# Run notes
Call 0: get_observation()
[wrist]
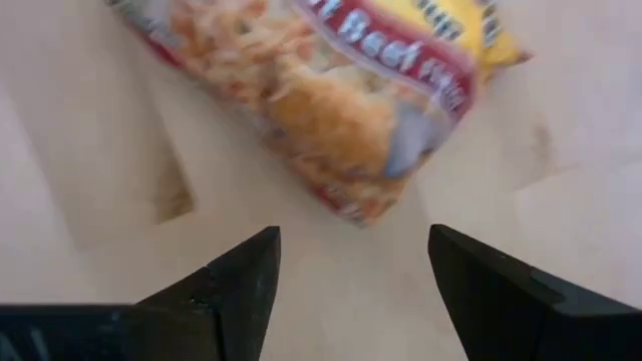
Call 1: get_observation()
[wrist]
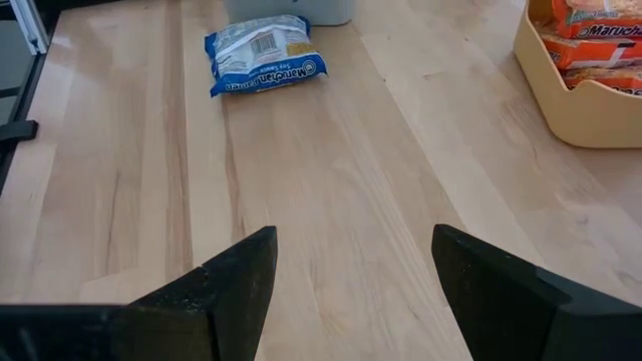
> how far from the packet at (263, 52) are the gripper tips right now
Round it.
Approximately 31 cm.
